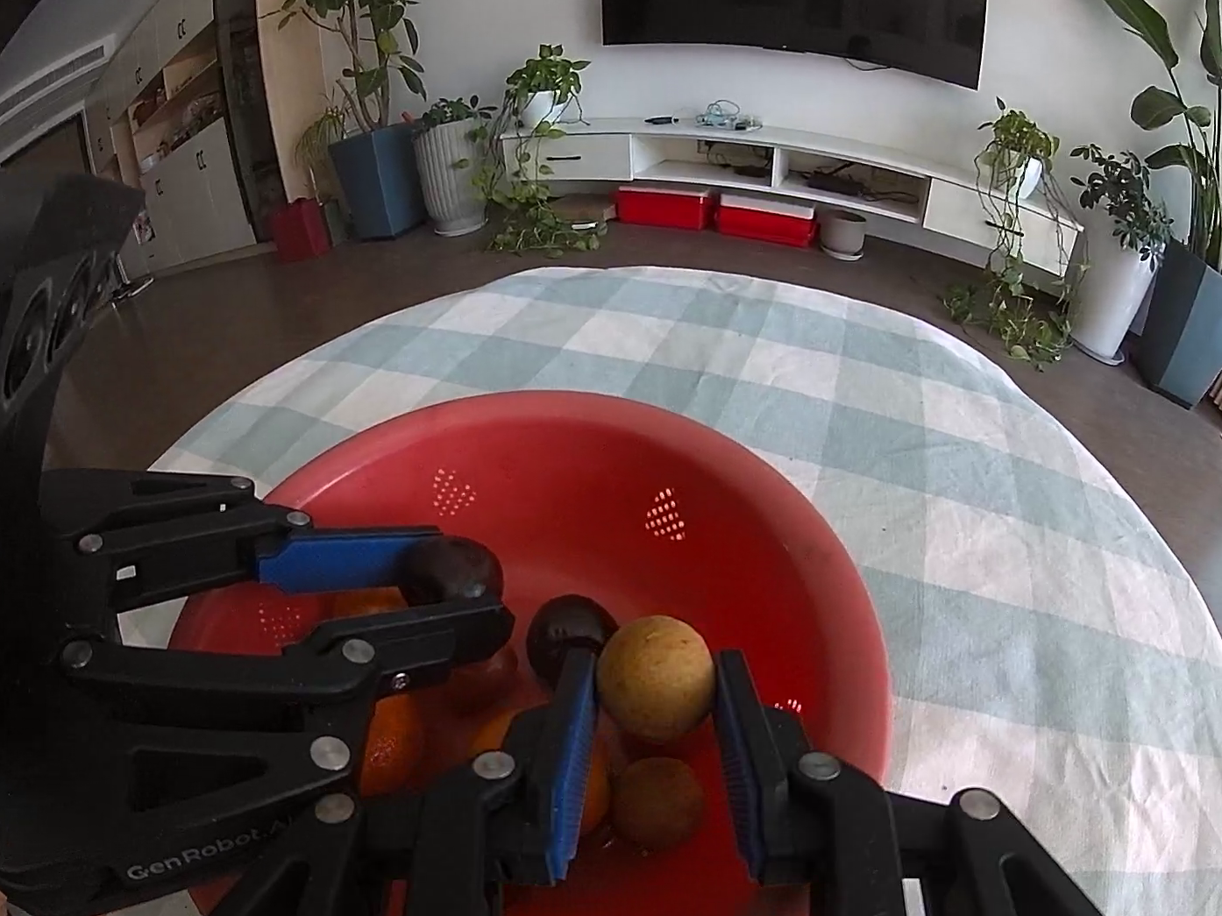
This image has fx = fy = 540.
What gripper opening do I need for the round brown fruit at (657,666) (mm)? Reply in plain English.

25 millimeters or so.

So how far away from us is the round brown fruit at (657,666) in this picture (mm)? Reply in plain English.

The depth is 109 millimeters.

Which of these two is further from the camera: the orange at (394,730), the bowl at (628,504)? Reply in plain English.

The bowl is the more distant one.

